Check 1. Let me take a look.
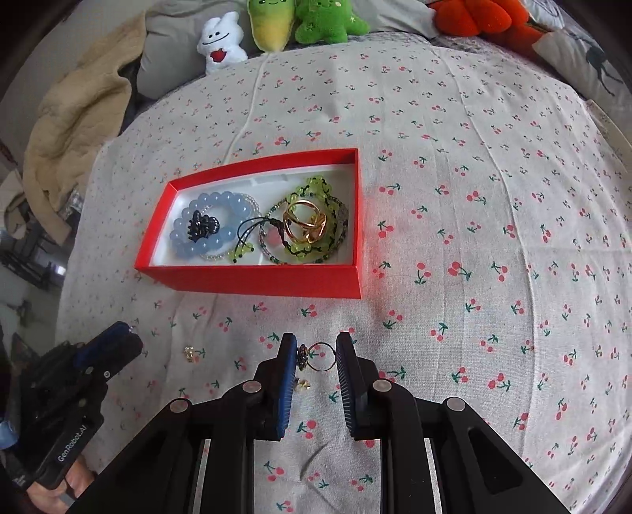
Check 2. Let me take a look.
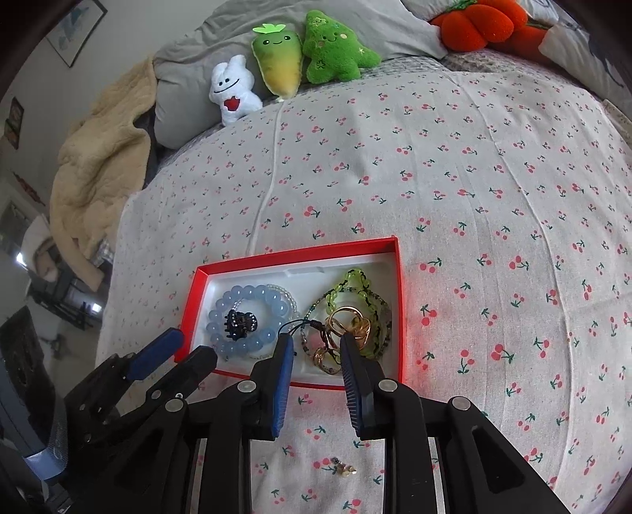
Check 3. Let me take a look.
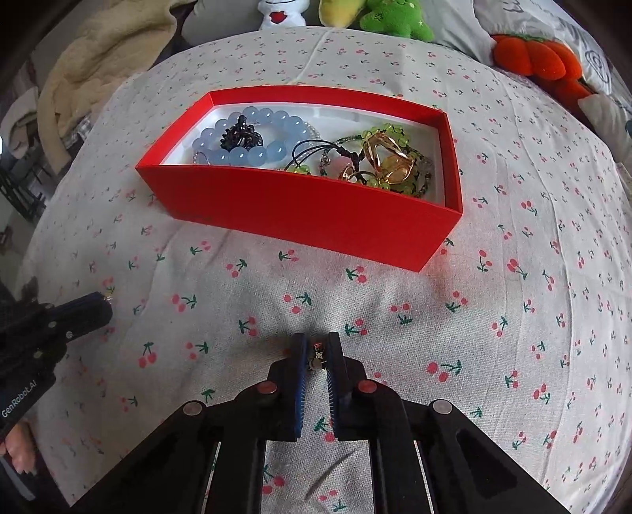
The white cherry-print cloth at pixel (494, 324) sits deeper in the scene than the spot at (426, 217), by 20 millimeters.
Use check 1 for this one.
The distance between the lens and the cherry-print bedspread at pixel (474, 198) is 170 millimeters.
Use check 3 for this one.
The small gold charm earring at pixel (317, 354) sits 112 millimeters from the camera.
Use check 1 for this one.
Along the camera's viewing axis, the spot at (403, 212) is 182 millimeters out.
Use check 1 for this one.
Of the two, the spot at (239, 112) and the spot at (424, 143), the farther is the spot at (239, 112).
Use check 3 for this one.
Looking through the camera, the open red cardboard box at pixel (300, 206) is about 107 millimeters away.
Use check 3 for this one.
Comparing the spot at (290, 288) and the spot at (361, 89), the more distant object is the spot at (361, 89).
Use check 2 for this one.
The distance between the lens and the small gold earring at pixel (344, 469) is 135 millimeters.
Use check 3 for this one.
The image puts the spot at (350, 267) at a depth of 131 millimeters.
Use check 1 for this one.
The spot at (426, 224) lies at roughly 174 millimeters from the camera.
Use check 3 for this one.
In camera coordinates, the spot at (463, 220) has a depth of 141 millimeters.
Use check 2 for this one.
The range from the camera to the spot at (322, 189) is 251 millimeters.
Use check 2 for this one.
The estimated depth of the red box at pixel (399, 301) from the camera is 126 millimeters.
